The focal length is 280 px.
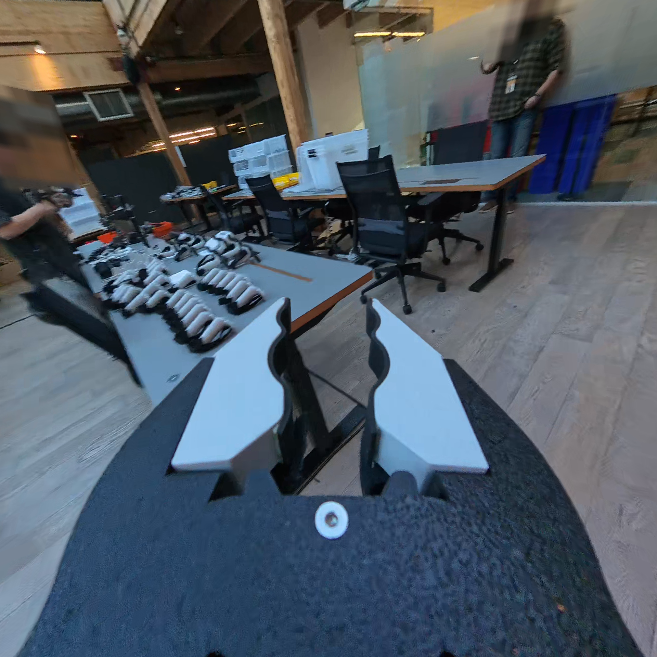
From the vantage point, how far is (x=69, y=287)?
4.043 ft

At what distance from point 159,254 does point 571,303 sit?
2612 millimetres

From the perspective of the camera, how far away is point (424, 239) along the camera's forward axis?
1806mm

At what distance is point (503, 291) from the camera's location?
2000 mm

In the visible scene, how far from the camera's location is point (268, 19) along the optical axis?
2936 mm

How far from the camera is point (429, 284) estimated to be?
90.38 inches

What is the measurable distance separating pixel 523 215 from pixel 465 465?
392.9cm

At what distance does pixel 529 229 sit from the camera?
275.3cm

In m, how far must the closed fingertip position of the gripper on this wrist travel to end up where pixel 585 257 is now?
2.858

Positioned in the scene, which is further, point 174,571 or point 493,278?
point 493,278

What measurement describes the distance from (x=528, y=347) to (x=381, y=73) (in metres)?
4.192

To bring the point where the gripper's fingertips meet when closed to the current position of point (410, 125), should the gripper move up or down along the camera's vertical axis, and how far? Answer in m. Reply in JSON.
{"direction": "up", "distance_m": 2.808}

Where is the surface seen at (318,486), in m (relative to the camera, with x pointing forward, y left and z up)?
(1.160, 0.041, -0.666)

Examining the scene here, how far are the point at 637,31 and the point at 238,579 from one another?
4.130 meters

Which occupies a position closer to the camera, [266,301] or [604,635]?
[604,635]

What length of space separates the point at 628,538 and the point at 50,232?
3317 mm

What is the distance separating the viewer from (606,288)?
1.785 meters

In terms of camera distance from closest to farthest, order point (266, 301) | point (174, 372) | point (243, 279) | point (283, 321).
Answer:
point (283, 321), point (174, 372), point (266, 301), point (243, 279)

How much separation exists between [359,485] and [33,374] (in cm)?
308.0

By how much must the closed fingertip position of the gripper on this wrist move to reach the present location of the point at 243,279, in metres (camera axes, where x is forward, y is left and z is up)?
(0.880, 0.320, 0.169)

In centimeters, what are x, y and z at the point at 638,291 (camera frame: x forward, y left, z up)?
(170.3, -191.4, 22.9)

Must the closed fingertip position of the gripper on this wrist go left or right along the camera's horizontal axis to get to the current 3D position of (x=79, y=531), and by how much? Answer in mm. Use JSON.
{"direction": "left", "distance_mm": 47}

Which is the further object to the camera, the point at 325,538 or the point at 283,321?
the point at 283,321

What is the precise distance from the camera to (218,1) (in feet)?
15.270

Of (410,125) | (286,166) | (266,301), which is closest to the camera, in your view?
(266,301)

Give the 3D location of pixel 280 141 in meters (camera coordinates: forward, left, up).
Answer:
(3.463, 0.604, 2.354)

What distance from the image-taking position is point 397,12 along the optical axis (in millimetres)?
3253
